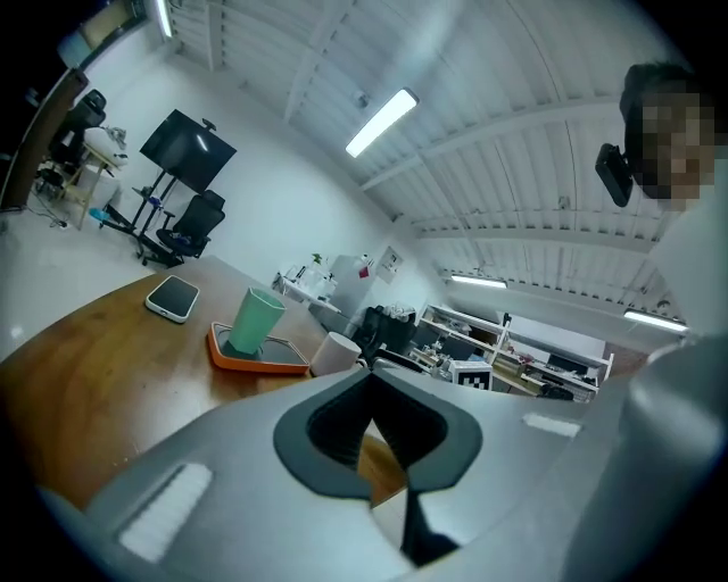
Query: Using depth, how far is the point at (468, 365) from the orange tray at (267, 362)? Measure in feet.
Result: 1 foot.
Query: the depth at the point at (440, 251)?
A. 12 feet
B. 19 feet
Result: A. 12 feet
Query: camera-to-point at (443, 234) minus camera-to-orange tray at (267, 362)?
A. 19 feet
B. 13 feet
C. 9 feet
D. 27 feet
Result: C. 9 feet
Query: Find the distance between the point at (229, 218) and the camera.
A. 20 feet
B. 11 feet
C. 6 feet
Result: C. 6 feet
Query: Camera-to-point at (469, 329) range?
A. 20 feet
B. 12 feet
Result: B. 12 feet
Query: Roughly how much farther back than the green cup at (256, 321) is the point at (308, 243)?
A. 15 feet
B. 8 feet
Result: B. 8 feet
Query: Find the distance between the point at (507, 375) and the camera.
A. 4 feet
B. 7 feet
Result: B. 7 feet
